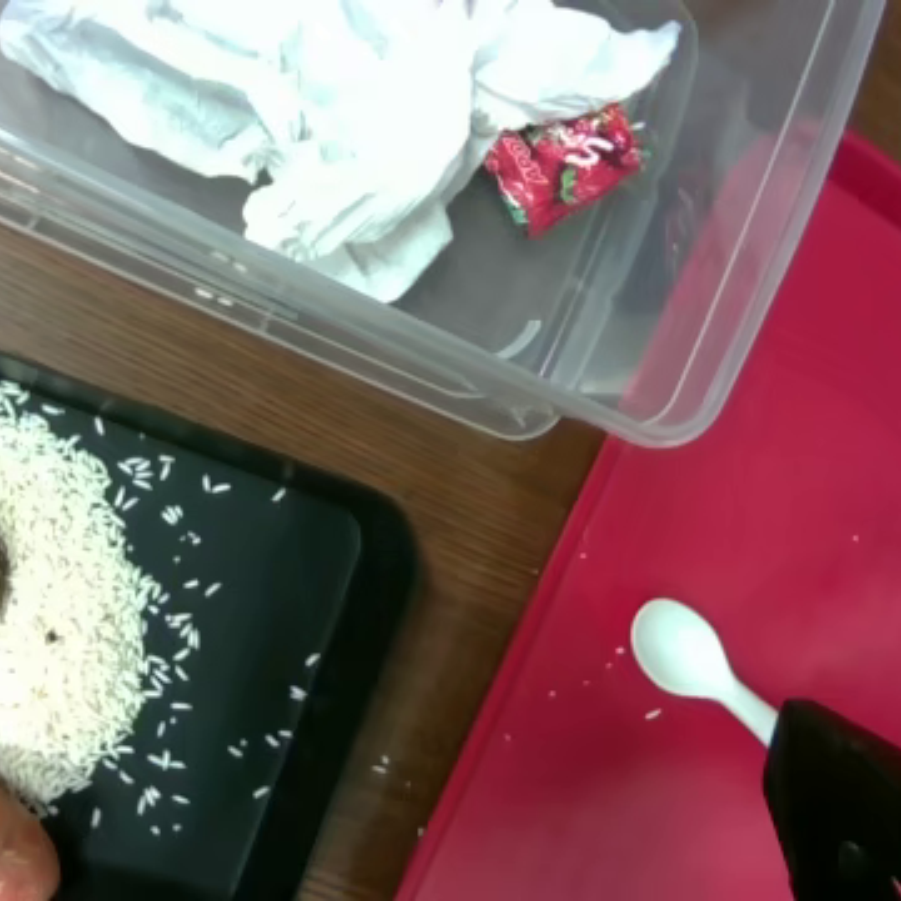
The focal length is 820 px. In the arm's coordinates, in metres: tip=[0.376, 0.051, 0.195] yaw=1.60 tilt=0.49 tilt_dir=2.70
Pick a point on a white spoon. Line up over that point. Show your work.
White spoon: at (682, 654)
Where the gripper would land: (243, 534)
Gap right in the picture: about 0.181 m
Gap up in the picture: about -0.053 m
Picture right, in the arm's axes = (cos(yaw), sin(yaw)) = (cos(1.60), sin(1.60)) = (-0.029, 1.000)
Picture up, in the arm's axes = (-sin(yaw), cos(yaw)) = (-1.000, -0.029)
Move = gap right * picture right + gap up * picture up = 0.181 * (-0.029, 1.000) + (-0.053) * (-1.000, -0.029) = (0.048, 0.183) m
Target = tip + move = (0.376, 0.051) + (0.048, 0.183) = (0.424, 0.234) m
Length of the move = sqrt(0.048^2 + 0.183^2) = 0.189 m
Already lined up (within 0.02 m)? 0.189 >= 0.02, so no
